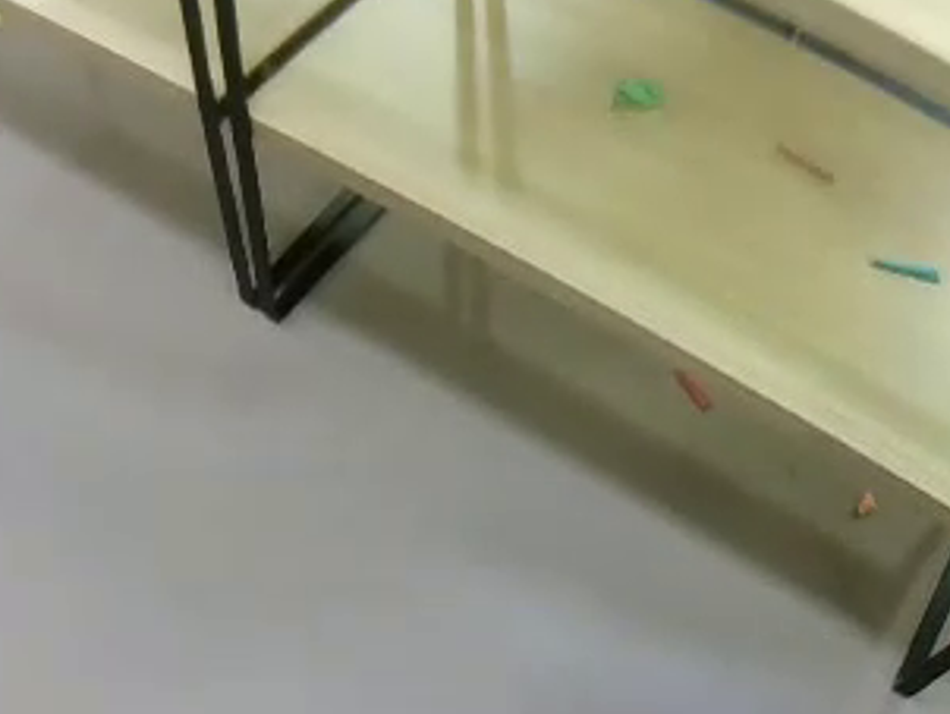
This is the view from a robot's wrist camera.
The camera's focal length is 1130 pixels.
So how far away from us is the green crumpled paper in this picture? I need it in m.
0.495
